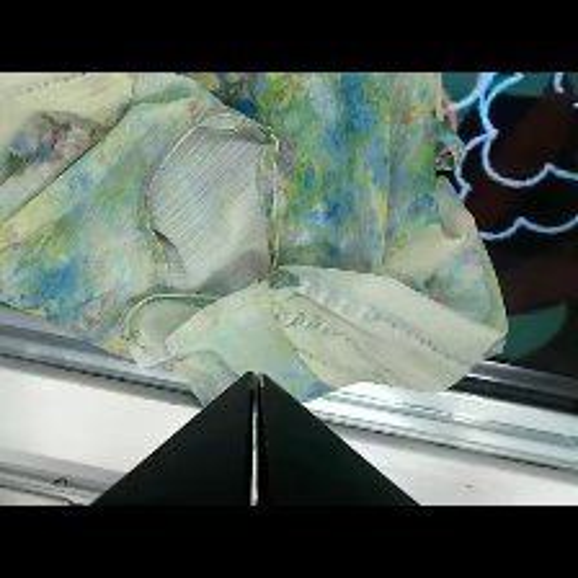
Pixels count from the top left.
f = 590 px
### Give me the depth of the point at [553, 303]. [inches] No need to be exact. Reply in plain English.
From the viewpoint of this photo, the point at [553, 303] is 15in away.

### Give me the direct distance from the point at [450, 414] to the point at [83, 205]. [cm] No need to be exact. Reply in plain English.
Going straight from the point at [450, 414] to the point at [83, 205] covers 26cm.

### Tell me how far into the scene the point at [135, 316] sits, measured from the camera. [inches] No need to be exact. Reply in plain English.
From the lens, the point at [135, 316] is about 15in away.

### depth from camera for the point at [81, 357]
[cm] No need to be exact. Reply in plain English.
In camera coordinates, the point at [81, 357] has a depth of 39cm.

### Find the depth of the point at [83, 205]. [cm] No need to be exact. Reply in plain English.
The camera sees the point at [83, 205] at a depth of 34cm.

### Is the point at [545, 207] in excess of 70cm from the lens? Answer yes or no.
No.

